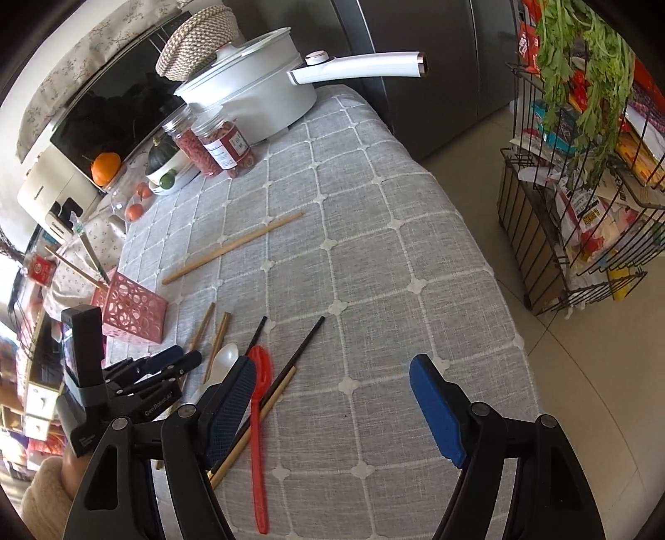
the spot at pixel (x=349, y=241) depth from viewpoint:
251 millimetres.
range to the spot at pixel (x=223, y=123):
286 millimetres.
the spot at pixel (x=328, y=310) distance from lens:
228 millimetres.
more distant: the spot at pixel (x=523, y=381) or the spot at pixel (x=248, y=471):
The spot at pixel (x=248, y=471).
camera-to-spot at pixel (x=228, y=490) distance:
178 millimetres.
